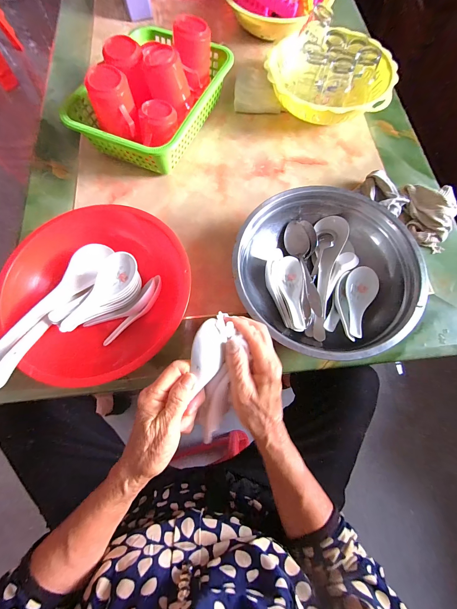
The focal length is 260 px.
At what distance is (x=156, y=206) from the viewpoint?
46.6 centimetres

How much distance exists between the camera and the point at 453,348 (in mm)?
391

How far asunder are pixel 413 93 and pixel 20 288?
1.428 metres

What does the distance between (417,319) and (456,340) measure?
5.12 inches

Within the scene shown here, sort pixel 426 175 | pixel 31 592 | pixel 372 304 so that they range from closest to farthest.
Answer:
pixel 31 592, pixel 372 304, pixel 426 175

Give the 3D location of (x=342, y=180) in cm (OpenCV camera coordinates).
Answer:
(21.2, -23.1, 47.9)

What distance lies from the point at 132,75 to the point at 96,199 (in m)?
0.211

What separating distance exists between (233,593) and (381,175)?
23.19 inches

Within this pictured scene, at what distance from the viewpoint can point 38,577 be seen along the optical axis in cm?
22.7

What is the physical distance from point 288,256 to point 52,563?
17.37 inches

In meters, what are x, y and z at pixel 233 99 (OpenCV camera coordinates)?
(0.010, -0.433, 0.542)

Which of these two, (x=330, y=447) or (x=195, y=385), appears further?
(x=330, y=447)

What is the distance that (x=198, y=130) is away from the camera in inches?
20.48

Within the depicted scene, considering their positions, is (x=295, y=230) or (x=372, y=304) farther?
(x=295, y=230)

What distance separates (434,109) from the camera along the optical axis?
936 mm

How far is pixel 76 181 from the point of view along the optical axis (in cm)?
49.1

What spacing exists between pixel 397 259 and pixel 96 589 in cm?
50.5

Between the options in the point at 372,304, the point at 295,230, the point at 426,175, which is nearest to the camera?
the point at 372,304

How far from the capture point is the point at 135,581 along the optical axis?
0.228 metres

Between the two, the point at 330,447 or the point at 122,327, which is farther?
the point at 330,447

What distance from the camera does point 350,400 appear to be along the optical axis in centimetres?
45.7

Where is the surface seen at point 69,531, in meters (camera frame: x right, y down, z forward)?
(-0.145, 0.208, 0.236)

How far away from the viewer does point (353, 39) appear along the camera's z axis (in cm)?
48.1
